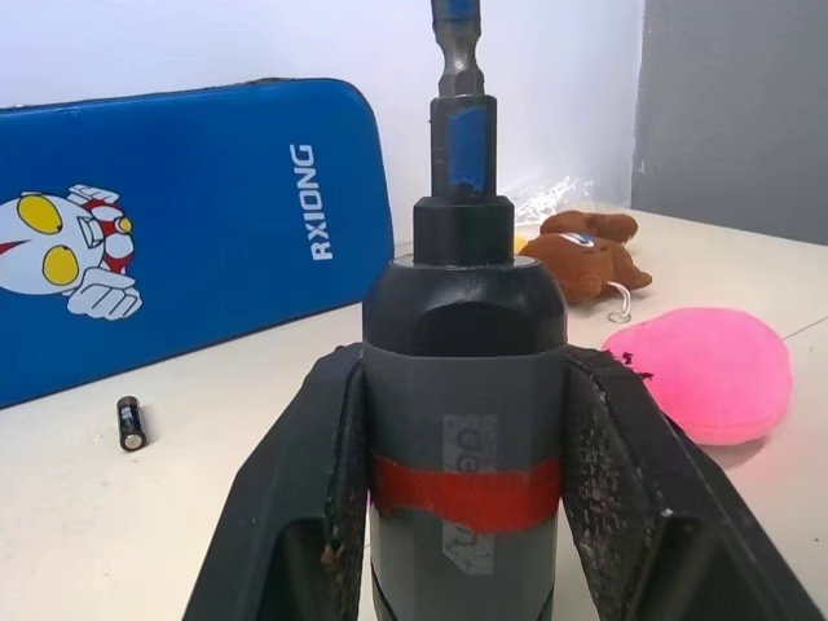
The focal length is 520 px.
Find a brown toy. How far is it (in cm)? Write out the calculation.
Pixel: (616, 227)
Edge pixels: (547, 219), (637, 231)
Span in pixels = sqrt((637 - 547)^2 + (231 - 219)^2) = 91 px
Physical span: about 9.3 cm
Depth = focal length * physical span / span in pixels = 520 * 9.3 / 91 = 53.1 cm
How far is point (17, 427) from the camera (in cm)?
34.3
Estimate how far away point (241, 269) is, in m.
0.42
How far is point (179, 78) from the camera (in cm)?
48.0
